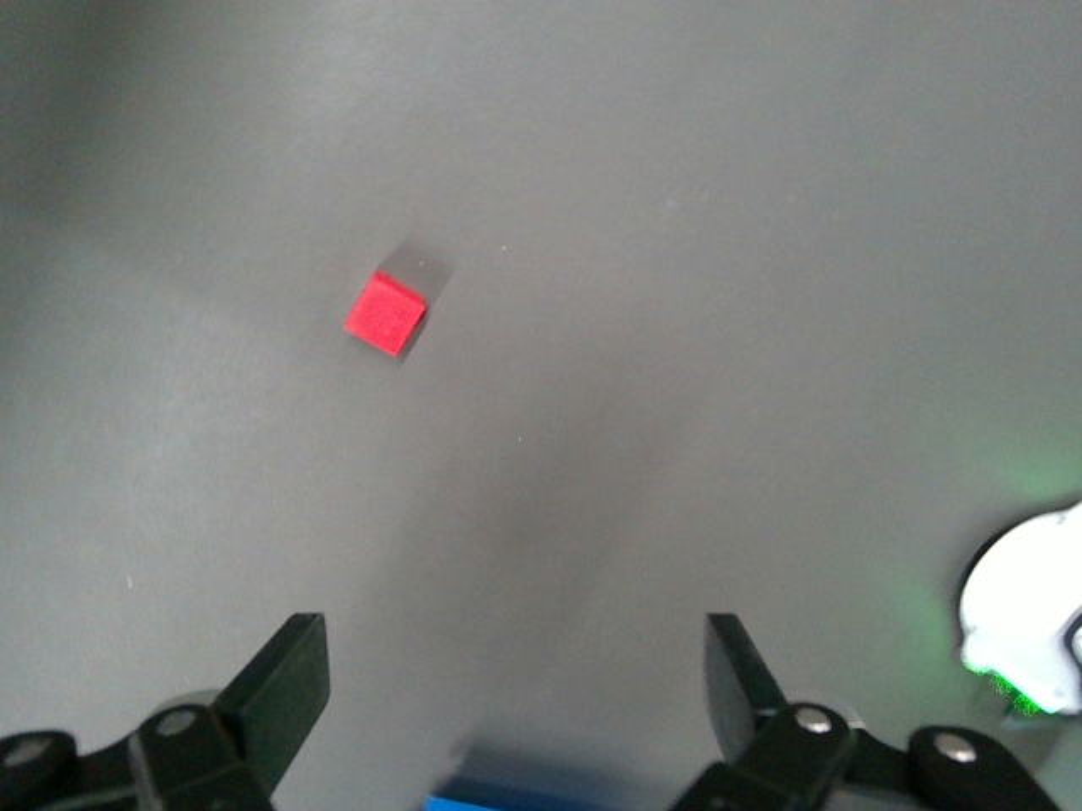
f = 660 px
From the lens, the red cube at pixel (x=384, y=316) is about 15 inches away.
